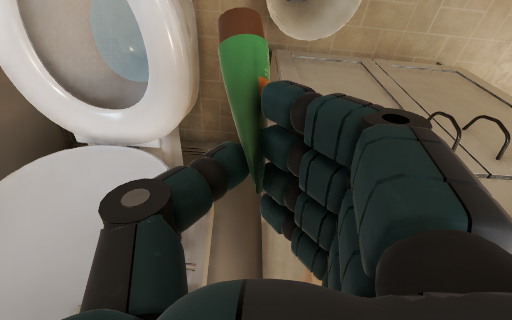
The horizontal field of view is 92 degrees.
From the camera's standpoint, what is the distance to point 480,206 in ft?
0.17

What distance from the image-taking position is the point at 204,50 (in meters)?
0.86

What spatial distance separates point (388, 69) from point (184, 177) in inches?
30.19

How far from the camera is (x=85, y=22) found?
1.903 ft

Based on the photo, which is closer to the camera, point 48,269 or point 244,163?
point 244,163

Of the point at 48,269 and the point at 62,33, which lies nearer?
the point at 48,269

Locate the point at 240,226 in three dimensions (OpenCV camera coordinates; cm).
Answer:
(-5.1, 21.9, 81.0)

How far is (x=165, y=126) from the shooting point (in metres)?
0.56

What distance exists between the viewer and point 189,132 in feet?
3.56

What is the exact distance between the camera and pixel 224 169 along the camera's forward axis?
0.15 meters

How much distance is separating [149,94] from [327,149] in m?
0.49

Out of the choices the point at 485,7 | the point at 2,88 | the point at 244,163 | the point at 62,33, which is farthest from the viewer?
the point at 485,7

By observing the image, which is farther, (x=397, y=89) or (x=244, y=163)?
(x=397, y=89)

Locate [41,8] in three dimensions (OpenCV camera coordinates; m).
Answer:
(-0.428, -0.302, 0.492)

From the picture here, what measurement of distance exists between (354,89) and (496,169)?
12.24 inches

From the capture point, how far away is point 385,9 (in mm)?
778

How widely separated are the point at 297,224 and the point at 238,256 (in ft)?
2.08

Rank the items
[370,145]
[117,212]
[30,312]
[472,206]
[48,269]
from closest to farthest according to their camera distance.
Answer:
1. [472,206]
2. [370,145]
3. [117,212]
4. [30,312]
5. [48,269]

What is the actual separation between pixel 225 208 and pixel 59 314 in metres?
0.54

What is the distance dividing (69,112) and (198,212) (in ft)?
1.87

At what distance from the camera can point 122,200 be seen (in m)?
0.11

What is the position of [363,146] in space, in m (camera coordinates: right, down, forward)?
(0.036, -0.005, 0.083)

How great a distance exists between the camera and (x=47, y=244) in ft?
1.35
